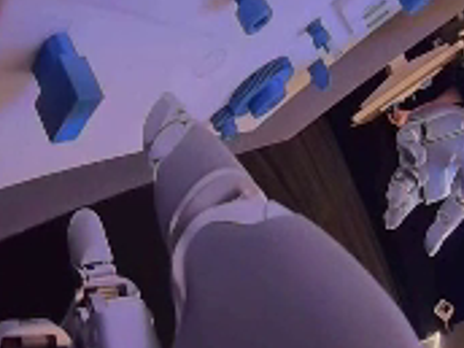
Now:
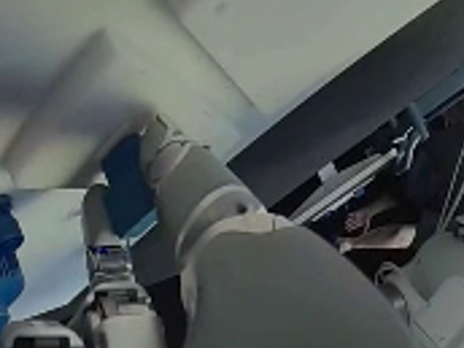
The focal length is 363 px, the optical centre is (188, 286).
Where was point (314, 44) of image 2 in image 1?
out of view
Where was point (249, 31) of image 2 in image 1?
out of view
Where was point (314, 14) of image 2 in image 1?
out of view
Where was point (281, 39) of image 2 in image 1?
out of view
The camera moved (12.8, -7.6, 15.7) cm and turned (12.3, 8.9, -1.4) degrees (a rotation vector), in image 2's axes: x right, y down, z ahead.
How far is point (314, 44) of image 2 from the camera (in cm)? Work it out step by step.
Same point in image 1: out of view, so can't triangulate
Estimated depth ≈ 14.4 cm
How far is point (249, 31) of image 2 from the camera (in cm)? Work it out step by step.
Same point in image 1: out of view, so can't triangulate
Estimated depth ≈ 10.9 cm
